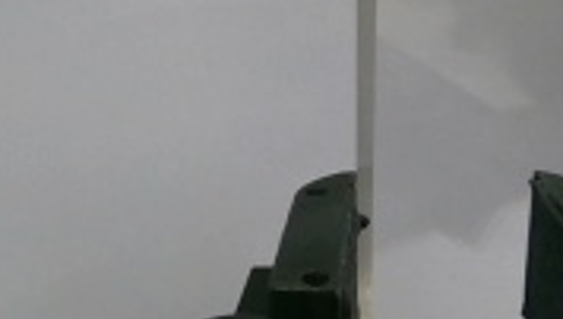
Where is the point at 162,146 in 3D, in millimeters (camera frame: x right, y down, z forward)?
(-33, -3, 200)

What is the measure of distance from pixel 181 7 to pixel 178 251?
104 mm

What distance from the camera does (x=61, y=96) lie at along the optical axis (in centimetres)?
21.3

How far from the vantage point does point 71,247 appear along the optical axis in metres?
0.176

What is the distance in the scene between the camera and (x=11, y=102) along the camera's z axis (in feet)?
0.689

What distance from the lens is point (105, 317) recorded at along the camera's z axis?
16.2 centimetres

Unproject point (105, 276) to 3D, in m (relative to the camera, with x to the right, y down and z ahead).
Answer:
(-0.041, 0.028, 0.170)

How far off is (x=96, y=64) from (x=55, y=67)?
0.012 m

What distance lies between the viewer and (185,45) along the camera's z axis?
23.2 centimetres

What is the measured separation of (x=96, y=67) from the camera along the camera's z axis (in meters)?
0.223

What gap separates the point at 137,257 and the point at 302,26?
0.351 feet

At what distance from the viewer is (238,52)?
0.231 m

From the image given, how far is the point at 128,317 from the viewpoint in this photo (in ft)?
0.533

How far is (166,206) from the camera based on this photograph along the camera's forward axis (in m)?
0.185

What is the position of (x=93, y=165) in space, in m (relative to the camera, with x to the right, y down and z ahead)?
(-0.050, 0.002, 0.194)
